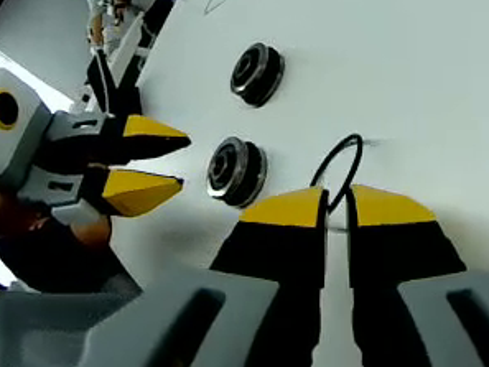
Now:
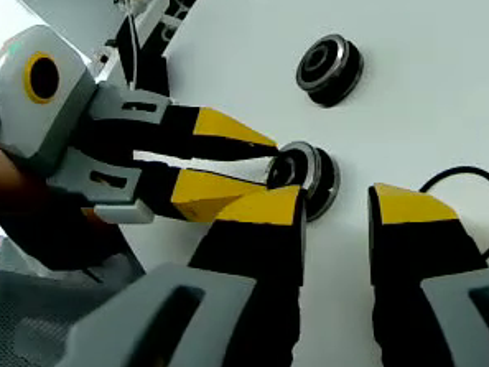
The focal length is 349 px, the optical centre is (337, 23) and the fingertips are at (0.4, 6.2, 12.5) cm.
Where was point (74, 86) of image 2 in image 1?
[33, 114]
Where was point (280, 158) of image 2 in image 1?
[217, 153]
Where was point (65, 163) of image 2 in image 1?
[29, 178]
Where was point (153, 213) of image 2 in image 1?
[97, 210]
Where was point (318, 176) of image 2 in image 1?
[245, 164]
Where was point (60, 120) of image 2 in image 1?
[23, 143]
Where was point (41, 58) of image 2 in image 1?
[2, 93]
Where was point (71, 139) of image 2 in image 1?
[34, 158]
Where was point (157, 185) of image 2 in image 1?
[94, 185]
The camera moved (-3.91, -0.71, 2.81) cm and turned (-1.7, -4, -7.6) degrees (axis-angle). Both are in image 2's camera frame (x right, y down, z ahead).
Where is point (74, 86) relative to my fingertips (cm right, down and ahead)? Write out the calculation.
Same point in image 1: (33, 114)
Lens distortion: large, but it has little effect on this depth
Corrected for the turn = (33, 114) rotated by (1.7, 4, 7.6) degrees = (67, 61)
Disparity in y = 61 − 86 = -25 px
Pixels from centre = 61 − 23 = 38 px
Depth = (focal length × move down − pixels from centre × move ahead) ÷ disparity = (349 × (-0.71) − 38 × 2.81) ÷ (-25) = (-247.79 − 106.78) ÷ (-25) = -354.57 ÷ (-25) = 14.2 cm
Right of the camera ≈ -13.7 cm
Down from the camera ≈ 3.3 cm
From the fingertips = (right, down, depth) − fingertips = (-13.7, 3.3, 14.2) − (0.4, 6.2, 12.5) = (-14.1, -2.9, 1.7) cm
Between the fingers? no
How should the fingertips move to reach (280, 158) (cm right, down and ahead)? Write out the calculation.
Same point in image 1: (217, 153)
Lens distortion: too large to triangulate
Estimated depth ≈ 17.5 cm
Right of the camera ≈ -3.0 cm
Down from the camera ≈ 7.2 cm
From the fingertips = (right, down, depth) − fingertips = (-3.0, 7.2, 17.5) − (0.4, 6.2, 12.5) = (-3.4, 1.0, 5.0) cm
Between the fingers? no
